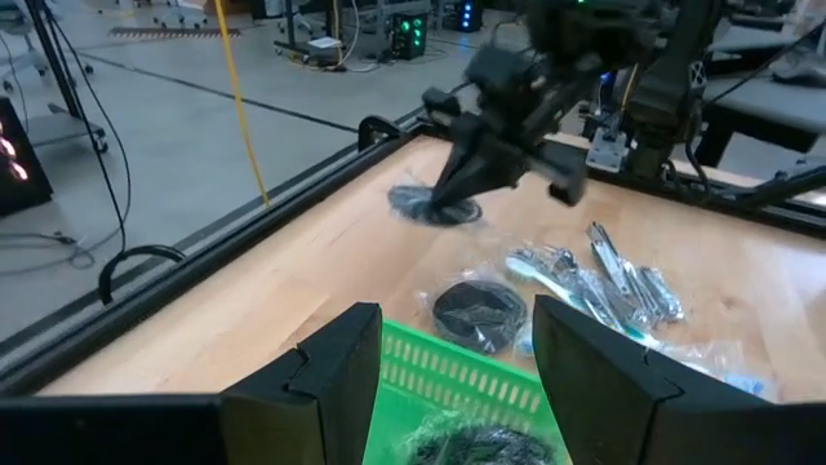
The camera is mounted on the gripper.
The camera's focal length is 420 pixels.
How far ahead of your fingertips is the green tray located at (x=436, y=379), counting only the way the gripper faces?
A. 505mm
B. 143mm
C. 949mm
D. 269mm
B
Find how much the green tray is above or below the end effector axis, per the wrist camera.
A. 137mm down
B. 137mm up
A
